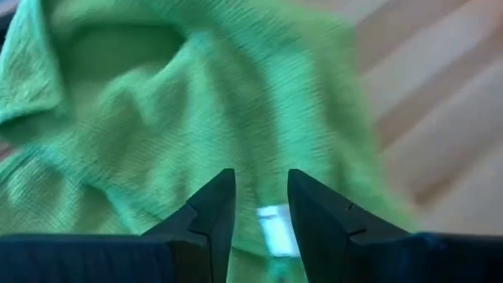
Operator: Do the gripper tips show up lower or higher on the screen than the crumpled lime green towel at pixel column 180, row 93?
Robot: lower
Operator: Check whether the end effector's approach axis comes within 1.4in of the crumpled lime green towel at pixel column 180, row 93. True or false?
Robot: false
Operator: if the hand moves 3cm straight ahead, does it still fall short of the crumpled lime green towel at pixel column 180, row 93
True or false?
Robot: false
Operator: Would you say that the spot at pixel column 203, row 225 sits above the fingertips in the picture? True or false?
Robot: false
